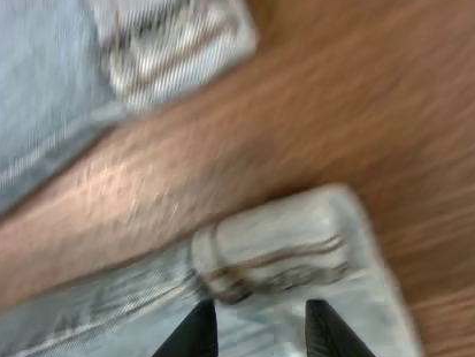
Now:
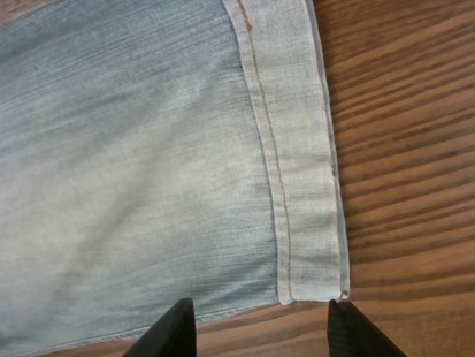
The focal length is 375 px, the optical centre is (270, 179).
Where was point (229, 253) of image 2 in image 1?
out of view
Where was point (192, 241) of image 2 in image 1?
out of view
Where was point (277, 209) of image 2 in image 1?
out of view
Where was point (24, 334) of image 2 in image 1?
out of view
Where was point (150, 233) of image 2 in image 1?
out of view
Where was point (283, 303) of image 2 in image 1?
out of view
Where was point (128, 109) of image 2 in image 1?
out of view
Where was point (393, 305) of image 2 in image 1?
out of view
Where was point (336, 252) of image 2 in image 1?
out of view
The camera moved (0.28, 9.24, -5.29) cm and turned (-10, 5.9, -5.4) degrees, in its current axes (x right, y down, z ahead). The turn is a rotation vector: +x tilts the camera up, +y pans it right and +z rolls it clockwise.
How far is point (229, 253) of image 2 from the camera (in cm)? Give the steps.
In image 1: out of view, so can't triangulate
Estimated depth: about 21.5 cm
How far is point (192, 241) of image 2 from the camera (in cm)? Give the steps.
In image 1: out of view, so can't triangulate
Estimated depth: about 21.6 cm
